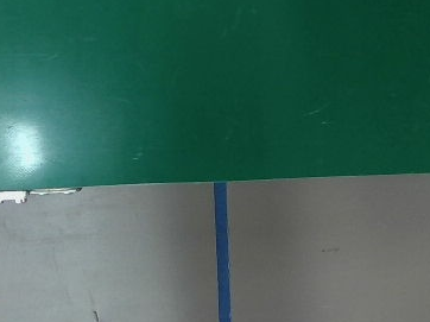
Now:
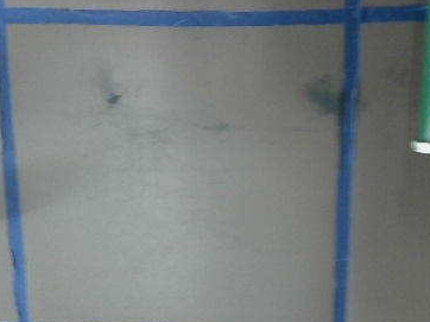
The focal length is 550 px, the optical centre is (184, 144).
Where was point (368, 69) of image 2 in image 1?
out of view
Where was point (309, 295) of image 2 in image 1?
out of view
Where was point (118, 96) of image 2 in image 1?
out of view
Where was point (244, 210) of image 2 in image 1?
out of view
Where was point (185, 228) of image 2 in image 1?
out of view
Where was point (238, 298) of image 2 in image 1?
out of view
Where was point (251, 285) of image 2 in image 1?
out of view
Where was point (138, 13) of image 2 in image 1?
out of view
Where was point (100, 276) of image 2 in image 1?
out of view
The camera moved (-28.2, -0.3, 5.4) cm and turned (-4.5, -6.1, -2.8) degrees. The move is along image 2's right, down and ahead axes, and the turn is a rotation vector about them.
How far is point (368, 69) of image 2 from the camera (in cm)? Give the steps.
Same point in image 1: out of view, so can't triangulate
Depth by eye: about 37.5 cm
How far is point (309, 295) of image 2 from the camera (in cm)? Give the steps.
Same point in image 1: out of view, so can't triangulate
Depth by eye: about 40.9 cm
